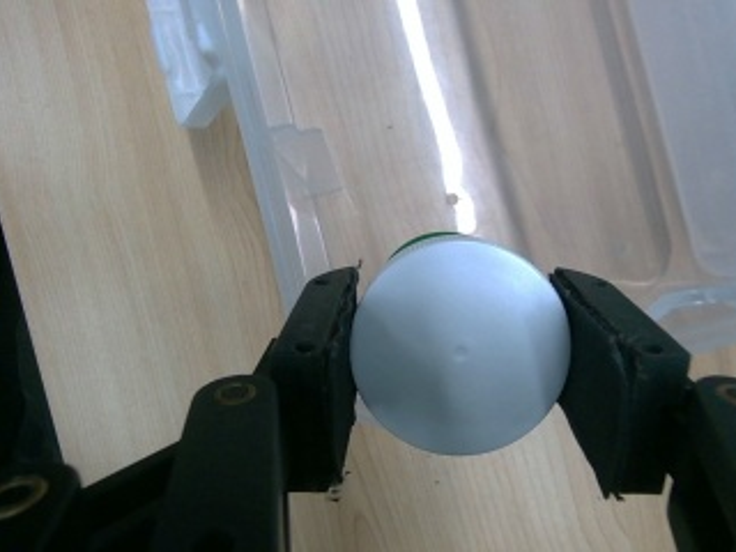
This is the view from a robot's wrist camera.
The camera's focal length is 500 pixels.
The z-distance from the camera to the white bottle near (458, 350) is 8.5 centimetres.
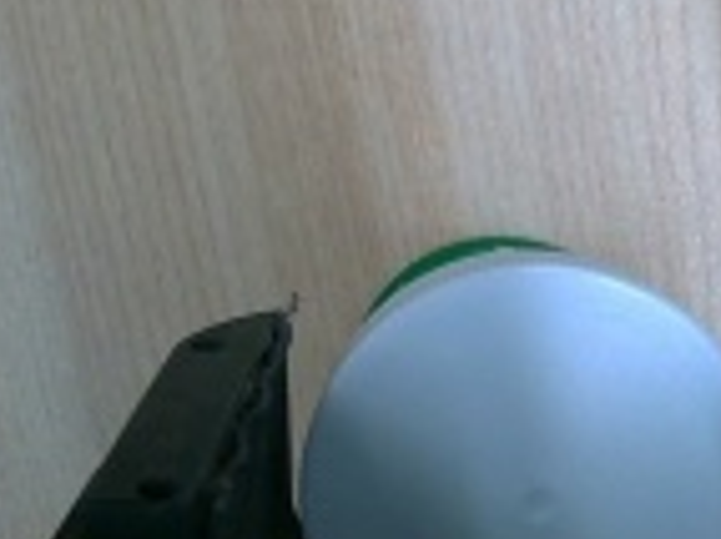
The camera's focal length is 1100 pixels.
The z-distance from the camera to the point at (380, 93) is 14.2 centimetres.
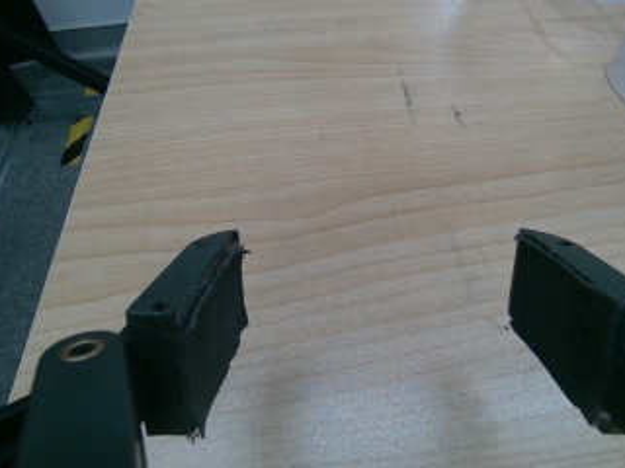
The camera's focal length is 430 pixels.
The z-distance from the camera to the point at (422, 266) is 15.0 centimetres.
